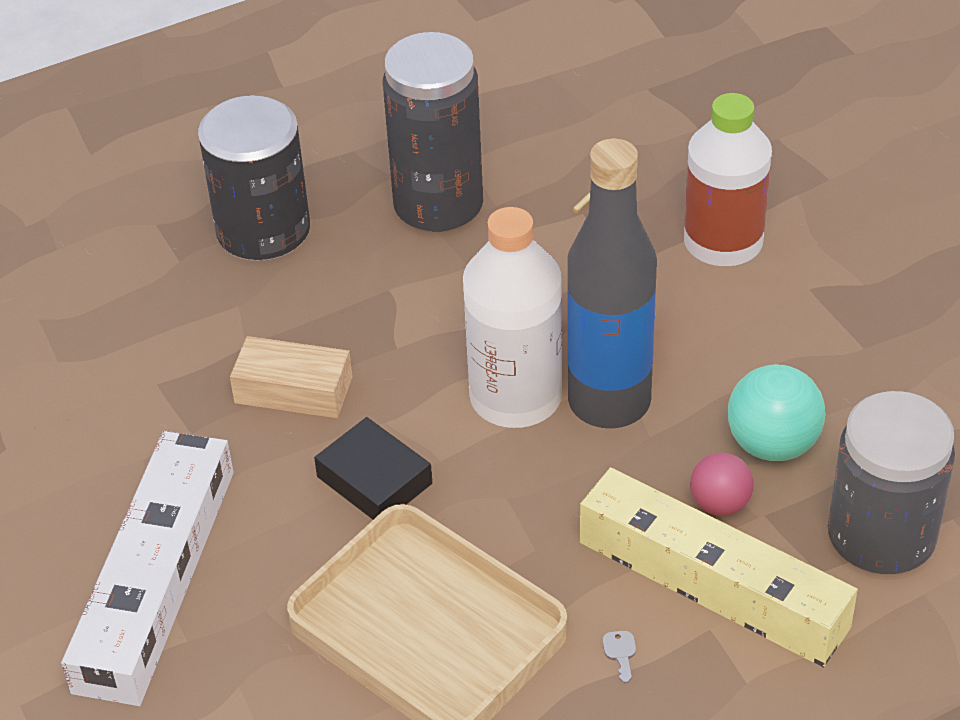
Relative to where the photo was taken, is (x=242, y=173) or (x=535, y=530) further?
(x=242, y=173)

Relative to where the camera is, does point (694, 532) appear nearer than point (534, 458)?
Yes

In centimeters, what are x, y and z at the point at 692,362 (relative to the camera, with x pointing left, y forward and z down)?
(-15.5, 147.6, 0.2)

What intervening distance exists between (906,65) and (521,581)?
637 mm

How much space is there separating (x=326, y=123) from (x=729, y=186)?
1.215 feet

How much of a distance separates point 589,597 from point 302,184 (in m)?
0.412

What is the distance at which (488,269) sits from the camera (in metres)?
1.352

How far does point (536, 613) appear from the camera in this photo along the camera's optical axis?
4.344 ft

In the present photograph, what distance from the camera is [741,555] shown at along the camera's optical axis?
130.0 centimetres

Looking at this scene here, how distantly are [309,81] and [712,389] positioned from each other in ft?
1.568

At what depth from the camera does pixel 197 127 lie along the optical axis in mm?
1677

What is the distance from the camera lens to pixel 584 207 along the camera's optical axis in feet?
5.230

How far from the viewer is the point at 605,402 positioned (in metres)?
1.416

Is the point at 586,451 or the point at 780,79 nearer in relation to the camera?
the point at 586,451

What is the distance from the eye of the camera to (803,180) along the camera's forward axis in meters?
1.607

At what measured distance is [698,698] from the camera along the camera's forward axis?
50.34 inches

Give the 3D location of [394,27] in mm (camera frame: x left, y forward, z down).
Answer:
(74, 1760, -289)
